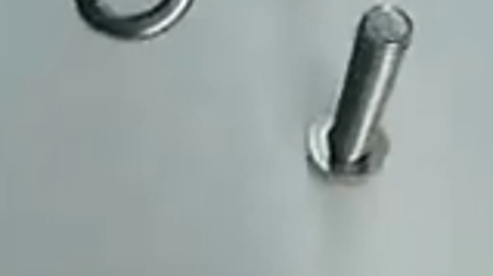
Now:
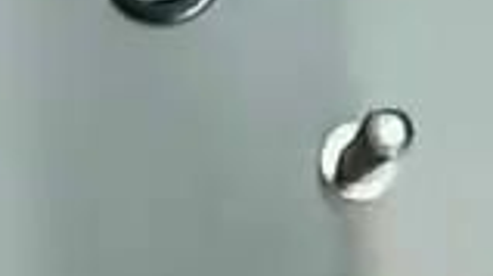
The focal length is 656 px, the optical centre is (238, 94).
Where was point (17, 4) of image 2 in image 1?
out of view
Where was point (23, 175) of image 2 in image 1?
out of view
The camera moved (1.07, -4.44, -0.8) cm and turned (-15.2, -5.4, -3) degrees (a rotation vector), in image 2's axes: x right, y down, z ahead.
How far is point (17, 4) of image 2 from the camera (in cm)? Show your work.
Same point in image 1: out of view, so can't triangulate
Depth by eye ~ 18.7 cm
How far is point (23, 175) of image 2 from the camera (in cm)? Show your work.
Same point in image 1: out of view, so can't triangulate
Depth by eye ~ 17.5 cm
